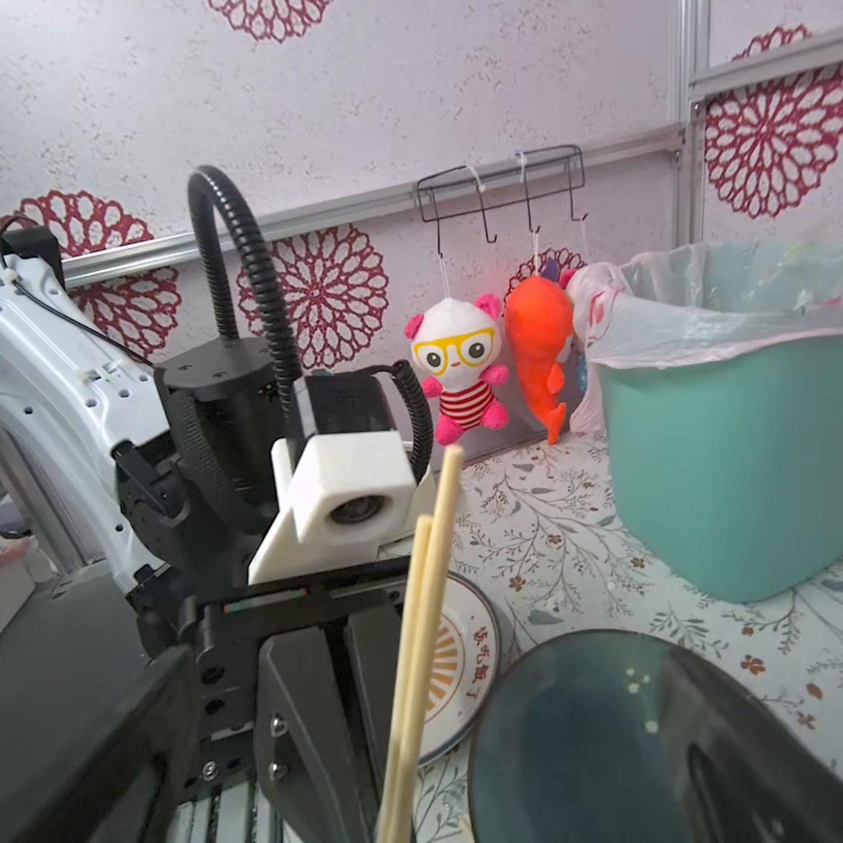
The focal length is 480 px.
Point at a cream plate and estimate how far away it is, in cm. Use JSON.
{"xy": [466, 642], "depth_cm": 44.9}
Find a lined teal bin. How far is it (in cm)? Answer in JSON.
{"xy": [746, 442], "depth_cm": 35.7}
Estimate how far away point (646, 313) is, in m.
0.371
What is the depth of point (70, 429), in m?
0.308
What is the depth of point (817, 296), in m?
0.442
